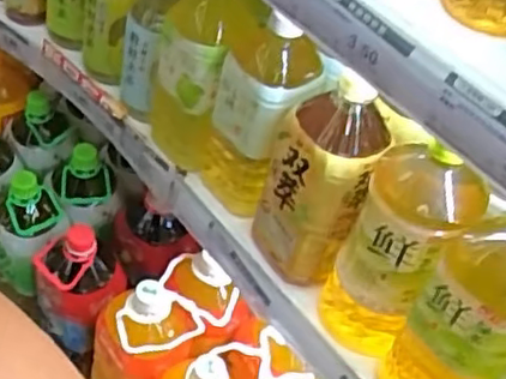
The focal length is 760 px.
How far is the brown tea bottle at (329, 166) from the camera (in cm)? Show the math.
Opposite edges: (364, 80), (273, 268)
Physical size ≈ 18.5 cm
Apparent size = √((364 − 273)² + (268 − 80)²) = 209 px
Distance from the camera = focal length × physical size ÷ apparent size = 760 × 18.5 ÷ 209 = 67.3 cm
